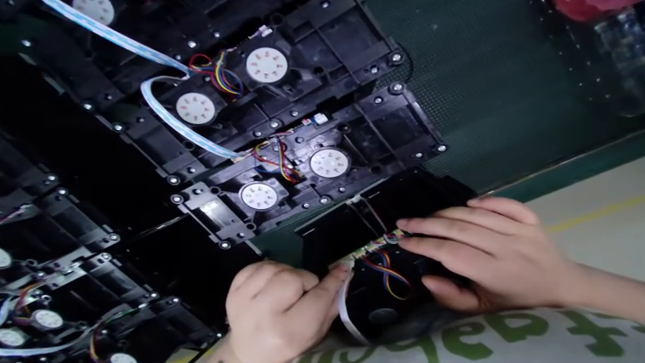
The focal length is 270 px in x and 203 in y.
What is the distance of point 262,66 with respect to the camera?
16.1cm

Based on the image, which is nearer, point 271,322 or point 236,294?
point 271,322

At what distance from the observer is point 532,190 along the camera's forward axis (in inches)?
12.64

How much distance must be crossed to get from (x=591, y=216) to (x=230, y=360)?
1.427 m

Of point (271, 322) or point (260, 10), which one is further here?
point (260, 10)

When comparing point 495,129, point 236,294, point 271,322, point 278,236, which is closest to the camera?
point 271,322

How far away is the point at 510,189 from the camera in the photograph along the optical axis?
32.3cm

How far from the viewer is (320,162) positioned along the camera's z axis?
0.561ft

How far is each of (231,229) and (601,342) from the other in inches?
9.31

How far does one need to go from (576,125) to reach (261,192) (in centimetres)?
37.0

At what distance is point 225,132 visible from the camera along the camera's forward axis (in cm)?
19.3

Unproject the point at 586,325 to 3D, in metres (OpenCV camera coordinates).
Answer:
(0.126, 0.090, 0.116)

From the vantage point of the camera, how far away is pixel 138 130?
0.702 feet

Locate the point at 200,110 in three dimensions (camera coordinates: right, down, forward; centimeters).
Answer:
(-7.4, -5.8, 17.4)

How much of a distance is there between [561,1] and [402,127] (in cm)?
25.3

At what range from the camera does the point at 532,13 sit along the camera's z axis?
280 mm

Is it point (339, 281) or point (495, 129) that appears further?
point (495, 129)

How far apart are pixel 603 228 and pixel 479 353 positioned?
1.419 m

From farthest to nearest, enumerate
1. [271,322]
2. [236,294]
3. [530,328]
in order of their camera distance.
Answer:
[236,294] > [271,322] > [530,328]

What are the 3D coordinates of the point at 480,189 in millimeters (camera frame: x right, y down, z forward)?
(201, 13, 330)

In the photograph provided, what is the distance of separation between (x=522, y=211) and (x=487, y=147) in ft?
0.616

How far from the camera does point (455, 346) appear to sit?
0.397 ft

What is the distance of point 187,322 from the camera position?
10.18 inches
